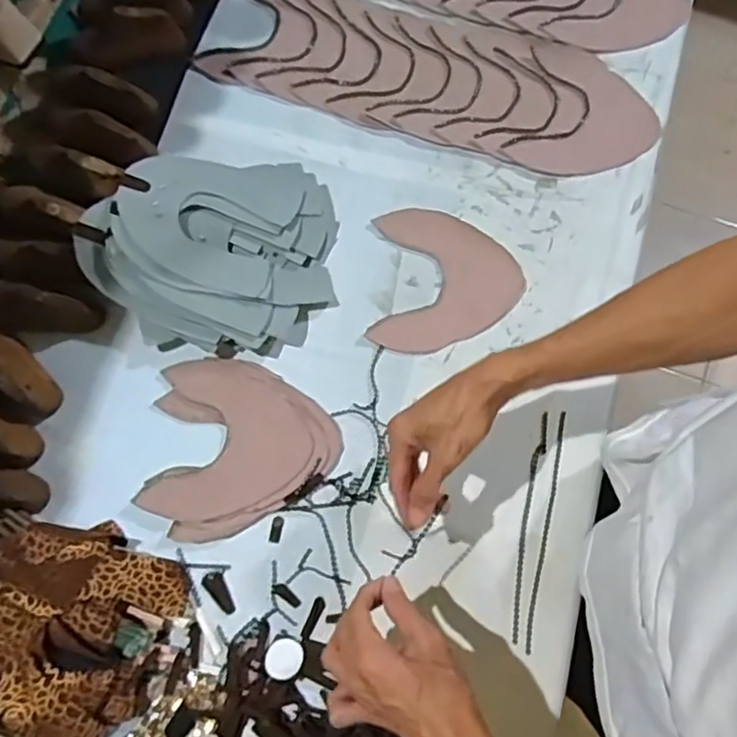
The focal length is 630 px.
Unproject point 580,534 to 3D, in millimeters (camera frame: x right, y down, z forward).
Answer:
(203, 159, 579)

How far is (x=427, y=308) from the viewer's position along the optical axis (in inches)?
27.36

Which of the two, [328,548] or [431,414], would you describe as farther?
[328,548]

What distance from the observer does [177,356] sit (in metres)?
0.71

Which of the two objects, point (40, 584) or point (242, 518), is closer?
point (40, 584)

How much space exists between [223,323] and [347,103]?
311 mm

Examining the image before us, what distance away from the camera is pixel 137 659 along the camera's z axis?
2.017ft

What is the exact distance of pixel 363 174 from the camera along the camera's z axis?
2.449ft

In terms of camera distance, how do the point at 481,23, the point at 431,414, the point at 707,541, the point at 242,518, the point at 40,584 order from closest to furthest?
the point at 707,541 → the point at 431,414 → the point at 40,584 → the point at 242,518 → the point at 481,23

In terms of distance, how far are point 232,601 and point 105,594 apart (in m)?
0.12

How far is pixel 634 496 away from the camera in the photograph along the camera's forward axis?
52.7cm

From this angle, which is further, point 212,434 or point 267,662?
point 212,434

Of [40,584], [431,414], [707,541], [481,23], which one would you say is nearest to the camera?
[707,541]

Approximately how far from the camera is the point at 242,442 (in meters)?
0.68

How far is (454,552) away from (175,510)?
28.6cm

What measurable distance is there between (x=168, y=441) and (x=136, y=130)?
0.36 meters

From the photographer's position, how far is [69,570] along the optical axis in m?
0.60

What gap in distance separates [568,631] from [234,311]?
45.8 centimetres

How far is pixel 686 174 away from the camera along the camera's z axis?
148.8 cm

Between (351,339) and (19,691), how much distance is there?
429 millimetres

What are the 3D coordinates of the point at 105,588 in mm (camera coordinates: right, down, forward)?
(-235, 201, 608)

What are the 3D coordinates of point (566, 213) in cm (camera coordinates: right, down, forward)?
(22.8, -17.7, 70.2)

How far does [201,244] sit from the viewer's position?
68.6 centimetres
